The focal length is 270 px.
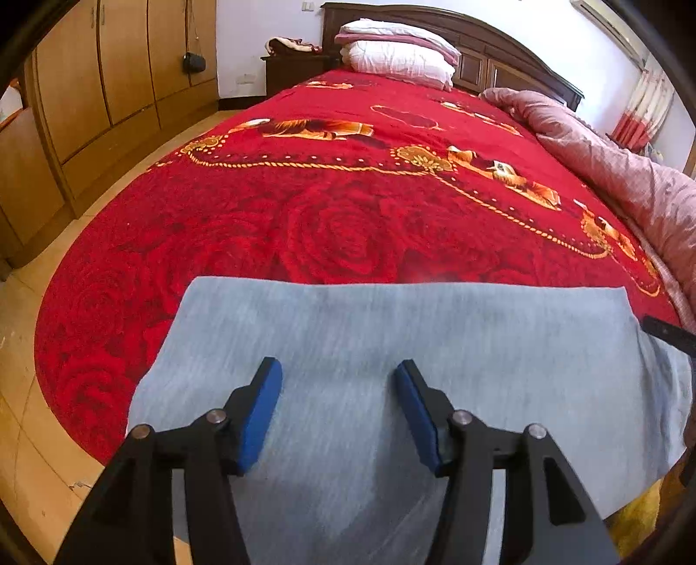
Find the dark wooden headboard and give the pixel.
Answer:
(478, 39)

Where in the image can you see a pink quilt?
(617,160)

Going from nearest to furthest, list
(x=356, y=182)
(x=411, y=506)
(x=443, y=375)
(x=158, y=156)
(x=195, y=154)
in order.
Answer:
1. (x=411, y=506)
2. (x=443, y=375)
3. (x=356, y=182)
4. (x=195, y=154)
5. (x=158, y=156)

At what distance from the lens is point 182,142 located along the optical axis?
1336 mm

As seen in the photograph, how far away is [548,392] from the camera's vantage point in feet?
0.343

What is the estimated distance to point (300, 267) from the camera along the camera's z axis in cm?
15.0

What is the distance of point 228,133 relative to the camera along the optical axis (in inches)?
11.82

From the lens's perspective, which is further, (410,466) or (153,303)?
(153,303)

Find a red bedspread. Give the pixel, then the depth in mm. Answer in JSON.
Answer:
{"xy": [348, 208], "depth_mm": 188}

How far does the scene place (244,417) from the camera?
0.247ft

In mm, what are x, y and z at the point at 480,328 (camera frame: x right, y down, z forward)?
(72, 16, 120)

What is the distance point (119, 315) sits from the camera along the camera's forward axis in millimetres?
123

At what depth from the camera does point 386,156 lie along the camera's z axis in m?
0.263

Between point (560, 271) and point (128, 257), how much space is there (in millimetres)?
354

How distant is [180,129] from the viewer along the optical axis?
1.441 m

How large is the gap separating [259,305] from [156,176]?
9.61 inches

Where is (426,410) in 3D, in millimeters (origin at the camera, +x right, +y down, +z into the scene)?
(30, 38, 80)

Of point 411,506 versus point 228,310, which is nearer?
point 411,506

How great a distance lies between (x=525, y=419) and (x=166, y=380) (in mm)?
178

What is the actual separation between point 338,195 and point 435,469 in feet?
0.622

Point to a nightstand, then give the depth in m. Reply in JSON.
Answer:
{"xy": [291, 70], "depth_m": 1.227}
